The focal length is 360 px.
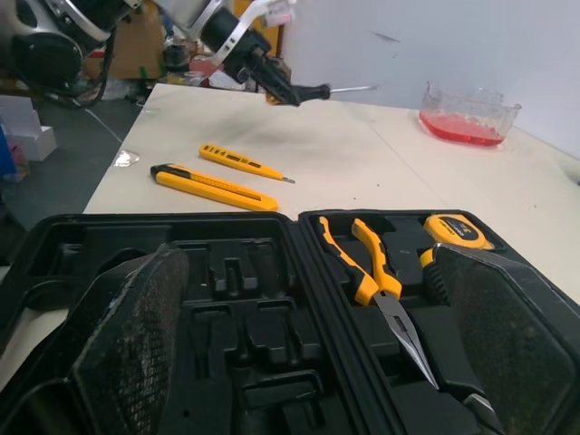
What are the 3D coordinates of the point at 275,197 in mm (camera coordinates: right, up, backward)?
(-13, 23, -385)

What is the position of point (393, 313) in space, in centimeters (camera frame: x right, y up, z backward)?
(7.0, -6.2, -23.3)

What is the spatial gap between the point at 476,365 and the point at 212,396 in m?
0.136

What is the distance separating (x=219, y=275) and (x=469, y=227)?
9.39 inches

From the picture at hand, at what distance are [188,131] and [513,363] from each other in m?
0.491

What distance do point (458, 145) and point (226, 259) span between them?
533mm

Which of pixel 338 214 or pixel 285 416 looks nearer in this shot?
pixel 285 416

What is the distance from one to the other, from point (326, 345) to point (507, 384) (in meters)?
0.144

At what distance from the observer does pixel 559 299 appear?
0.063m

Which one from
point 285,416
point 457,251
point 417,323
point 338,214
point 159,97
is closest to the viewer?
point 457,251

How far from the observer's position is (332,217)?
12.54 inches

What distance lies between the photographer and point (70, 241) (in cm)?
26.4

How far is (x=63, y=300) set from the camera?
21.9cm

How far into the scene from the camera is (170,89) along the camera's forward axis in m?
0.661

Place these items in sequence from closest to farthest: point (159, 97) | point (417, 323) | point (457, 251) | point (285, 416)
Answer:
point (457, 251) → point (285, 416) → point (417, 323) → point (159, 97)

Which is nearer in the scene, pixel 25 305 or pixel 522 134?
pixel 25 305

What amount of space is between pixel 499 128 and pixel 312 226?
20.96 inches

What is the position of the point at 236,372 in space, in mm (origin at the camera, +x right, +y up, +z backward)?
(-28, -84, -194)

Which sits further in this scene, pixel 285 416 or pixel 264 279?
pixel 264 279

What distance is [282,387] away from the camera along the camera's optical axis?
0.626 ft

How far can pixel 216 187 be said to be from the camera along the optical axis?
375mm

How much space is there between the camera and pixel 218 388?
0.584 feet

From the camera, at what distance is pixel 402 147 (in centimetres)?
58.0
